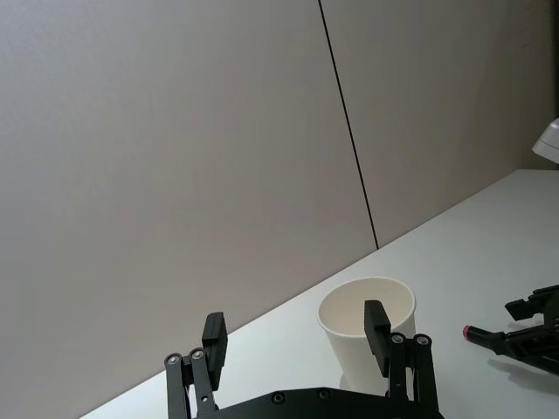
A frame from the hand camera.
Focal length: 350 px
Work out how far the spot at pixel (85,305) is from the camera's viewpoint. Give it in m. Reply in plain English.

In camera coordinates, the spot at pixel (85,305) has a depth of 0.423 m.

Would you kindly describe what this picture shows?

A black two-fingered gripper is in front of a white cup on a white surface beside a plain panelled wall, with a dark object with a reddish tip and part of a white object at the right.

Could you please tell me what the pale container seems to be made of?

Paper or plastic, it seems

Depth estimate for the spot at pixel (325,309), please. Give it in m. Reply in plain English.

The camera depth at the spot at pixel (325,309) is 0.338 m.

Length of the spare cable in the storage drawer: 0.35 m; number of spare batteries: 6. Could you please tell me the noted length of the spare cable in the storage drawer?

The spare cable is noted as 0.35 m long.

Find the depth of the pen holder @ (349,353). Give it in m. Reply in plain English.

The camera sees the pen holder @ (349,353) at a depth of 0.288 m.

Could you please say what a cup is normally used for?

A cup is normally used for holding drinks.

